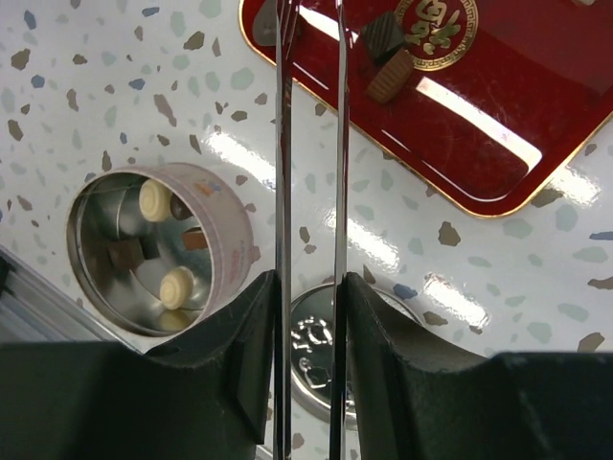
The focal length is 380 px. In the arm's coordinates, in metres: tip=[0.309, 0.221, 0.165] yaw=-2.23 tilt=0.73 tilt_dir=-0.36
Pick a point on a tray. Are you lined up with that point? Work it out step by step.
Tray: at (508, 93)
Where the gripper would land if lowered straight down: (363, 223)
Error right in the picture ≈ 0.095 m
Error up in the picture ≈ 0.091 m
Picture right, in the arm's axes = (cos(yaw), sin(yaw)) = (cos(-2.23), sin(-2.23)) = (-0.612, -0.790)
Picture up, in the arm's axes = (-sin(yaw), cos(yaw)) = (0.790, -0.612)
Move = error right × picture right + error up × picture up = 0.095 × (-0.612, -0.790) + 0.091 × (0.790, -0.612) = (0.014, -0.131) m
Target = tip + move = (0.309, 0.221) + (0.014, -0.131) = (0.323, 0.090) m
Distance to move = √(0.014² + (-0.131)²) = 0.132 m
Lined up (within 0.02 m)? 0.132 ≥ 0.02, so no
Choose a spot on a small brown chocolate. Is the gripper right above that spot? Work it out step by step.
Small brown chocolate: at (393, 77)
Where the gripper would land if lowered straight down: (363, 223)
Error right in the picture ≈ 0.021 m
Error up in the picture ≈ 0.101 m
Picture right, in the arm's axes = (cos(yaw), sin(yaw)) = (cos(-2.23), sin(-2.23)) = (-0.612, -0.790)
Picture up, in the arm's axes = (-sin(yaw), cos(yaw)) = (0.790, -0.612)
Move = error right × picture right + error up × picture up = 0.021 × (-0.612, -0.790) + 0.101 × (0.790, -0.612) = (0.067, -0.078) m
Target = tip + move = (0.309, 0.221) + (0.067, -0.078) = (0.376, 0.143) m
Distance to move = √(0.067² + (-0.078)²) = 0.103 m
Lined up (within 0.02 m)? 0.103 ≥ 0.02, so no
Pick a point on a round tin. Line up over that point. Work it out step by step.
Round tin: at (105, 215)
Where the gripper would land if lowered straight down: (363, 223)
Error right in the picture ≈ -0.228 m
Error up in the picture ≈ 0.002 m
Picture right, in the arm's axes = (cos(yaw), sin(yaw)) = (cos(-2.23), sin(-2.23)) = (-0.612, -0.790)
Picture up, in the arm's axes = (-sin(yaw), cos(yaw)) = (0.790, -0.612)
Move = error right × picture right + error up × picture up = -0.228 × (-0.612, -0.790) + 0.002 × (0.790, -0.612) = (0.141, 0.179) m
Target = tip + move = (0.309, 0.221) + (0.141, 0.179) = (0.450, 0.400) m
Distance to move = √(0.141² + 0.179²) = 0.228 m
Already lined up (within 0.02 m)? 0.228 ≥ 0.02, so no
